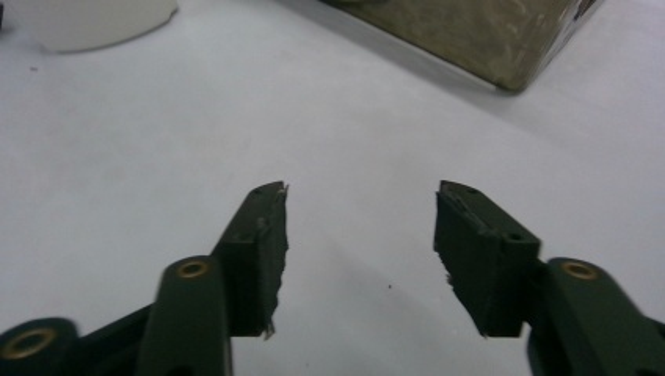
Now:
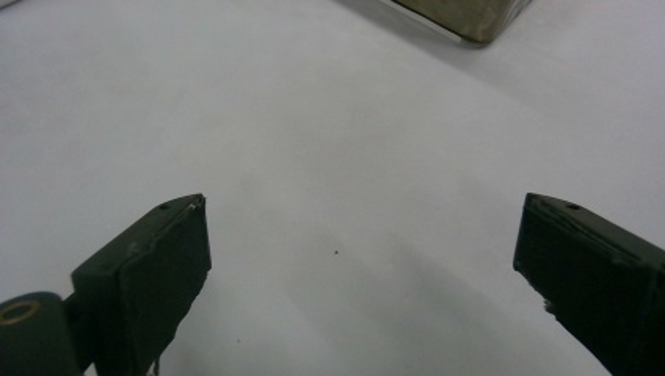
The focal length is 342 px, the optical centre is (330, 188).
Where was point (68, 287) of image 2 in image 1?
hidden
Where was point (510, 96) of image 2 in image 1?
[544, 140]
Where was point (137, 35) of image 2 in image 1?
[208, 90]
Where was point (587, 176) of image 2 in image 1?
[621, 216]
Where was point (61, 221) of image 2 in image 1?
[155, 254]
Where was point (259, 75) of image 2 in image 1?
[314, 125]
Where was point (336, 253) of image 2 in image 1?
[388, 285]
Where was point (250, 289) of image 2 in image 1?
[314, 316]
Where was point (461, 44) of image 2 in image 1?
[496, 92]
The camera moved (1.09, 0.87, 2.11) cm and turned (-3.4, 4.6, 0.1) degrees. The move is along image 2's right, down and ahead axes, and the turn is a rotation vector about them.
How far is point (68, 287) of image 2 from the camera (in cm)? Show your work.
Same point in image 1: hidden, so can't triangulate
Depth by eye ≈ 12.2 cm
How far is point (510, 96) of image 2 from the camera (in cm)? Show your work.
Same point in image 1: (544, 140)
Lens distortion: small
Without the rotation = (544, 140) rotated by (3.4, -4.6, -0.1) degrees = (509, 121)
Disparity in y = 121 - 96 = 25 px
Pixels from centre = 121 - 188 = -67 px
Depth = (focal length × move down - pixels from centre × move ahead) / disparity = (342 × 0.87 - (-67) × 2.11) / 25 = (297.54 - (-141.37)) / 25 = 438.91 / 25 = 17.6 cm
